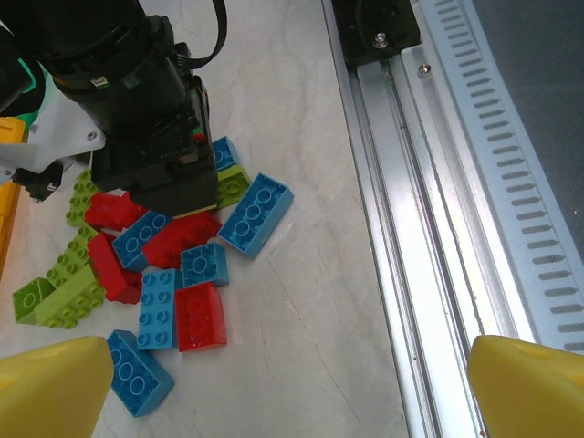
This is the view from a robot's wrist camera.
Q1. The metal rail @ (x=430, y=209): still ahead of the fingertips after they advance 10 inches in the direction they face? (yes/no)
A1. No.

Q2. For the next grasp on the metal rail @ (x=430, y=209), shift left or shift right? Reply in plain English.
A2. Going by the photo, right.

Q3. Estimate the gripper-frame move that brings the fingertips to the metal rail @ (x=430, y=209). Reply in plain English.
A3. It's 4.3 inches to the right, 1.6 inches down and 7.1 inches forward.

